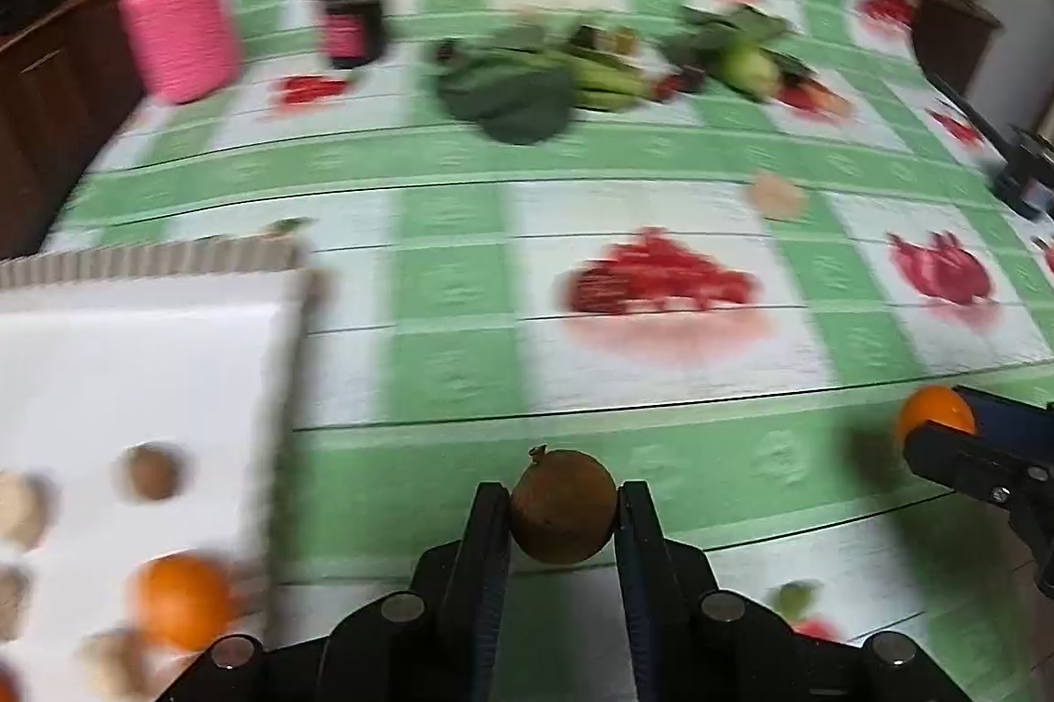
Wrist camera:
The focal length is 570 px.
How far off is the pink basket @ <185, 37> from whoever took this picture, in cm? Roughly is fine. 30 centimetres
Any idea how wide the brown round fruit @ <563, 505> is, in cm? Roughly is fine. 2 centimetres
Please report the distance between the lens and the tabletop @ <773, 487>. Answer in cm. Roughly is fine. 20 centimetres
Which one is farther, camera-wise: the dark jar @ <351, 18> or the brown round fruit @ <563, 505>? the dark jar
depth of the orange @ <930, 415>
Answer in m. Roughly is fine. 0.16 metres
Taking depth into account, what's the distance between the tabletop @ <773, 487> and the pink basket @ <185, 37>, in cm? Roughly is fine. 46 centimetres
